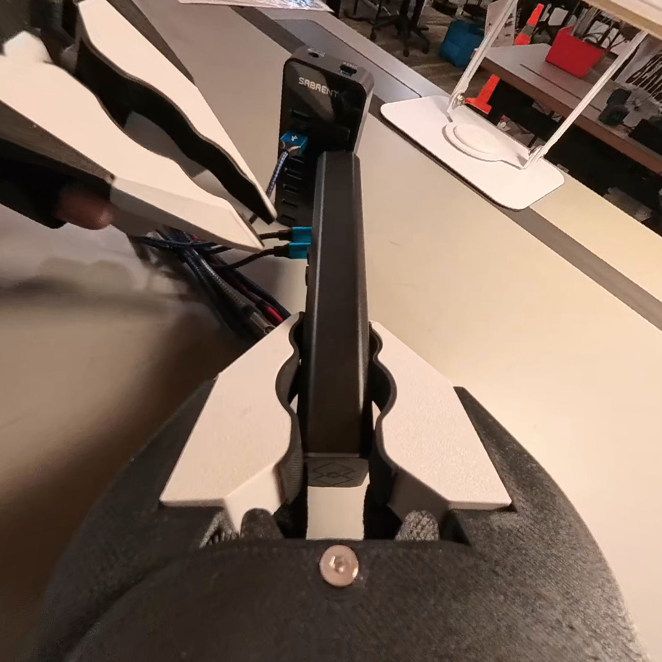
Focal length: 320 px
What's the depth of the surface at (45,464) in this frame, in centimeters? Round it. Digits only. 14
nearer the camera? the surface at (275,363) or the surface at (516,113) surface at (275,363)
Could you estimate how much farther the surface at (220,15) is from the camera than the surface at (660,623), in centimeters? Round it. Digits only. 33
